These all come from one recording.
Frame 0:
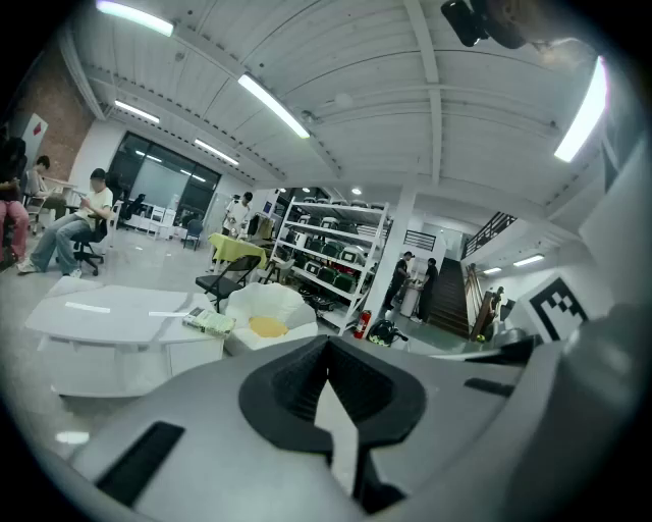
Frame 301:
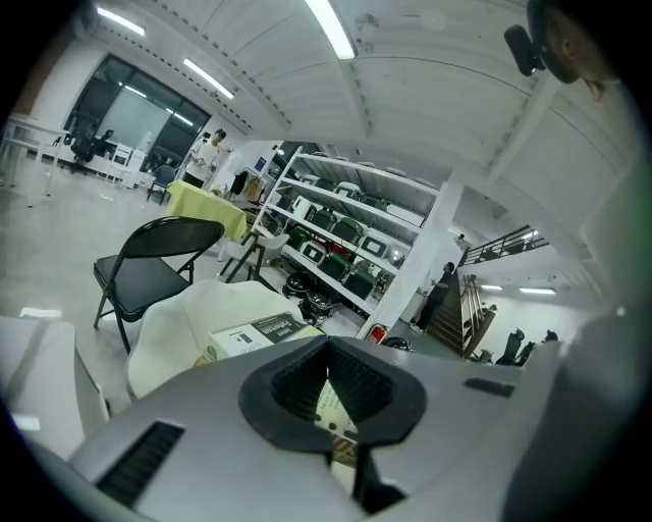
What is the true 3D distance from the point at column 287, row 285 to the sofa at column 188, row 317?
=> Approx. 1.30 metres.
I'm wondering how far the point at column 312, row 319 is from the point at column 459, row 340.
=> Approx. 4.29 metres.
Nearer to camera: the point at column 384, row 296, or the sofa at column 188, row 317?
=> The sofa at column 188, row 317.
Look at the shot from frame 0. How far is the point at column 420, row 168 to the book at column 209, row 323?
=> Approx. 3.32 metres.
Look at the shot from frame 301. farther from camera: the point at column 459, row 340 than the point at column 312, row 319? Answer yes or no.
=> Yes.
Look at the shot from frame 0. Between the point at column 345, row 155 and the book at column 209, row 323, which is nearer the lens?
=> The book at column 209, row 323.
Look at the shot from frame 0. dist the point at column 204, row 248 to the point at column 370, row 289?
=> Approx. 4.86 metres.
